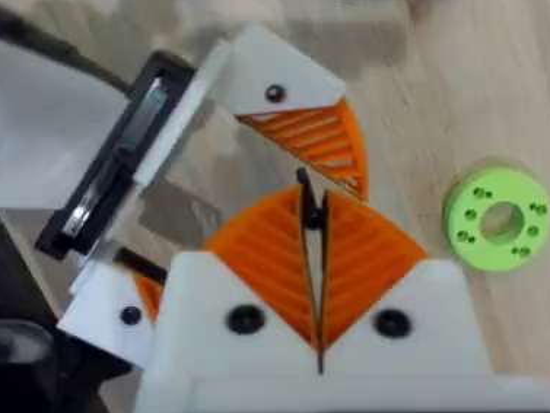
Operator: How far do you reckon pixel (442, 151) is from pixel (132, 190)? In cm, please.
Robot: Roughly 27.7cm.
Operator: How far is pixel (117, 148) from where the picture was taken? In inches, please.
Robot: Roughly 8.8in.
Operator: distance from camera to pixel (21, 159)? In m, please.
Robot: Roughly 0.189m.
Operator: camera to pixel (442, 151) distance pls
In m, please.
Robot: Roughly 0.433m.
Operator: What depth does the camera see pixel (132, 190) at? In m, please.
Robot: Roughly 0.251m.
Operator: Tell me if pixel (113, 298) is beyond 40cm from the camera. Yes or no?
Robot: No.
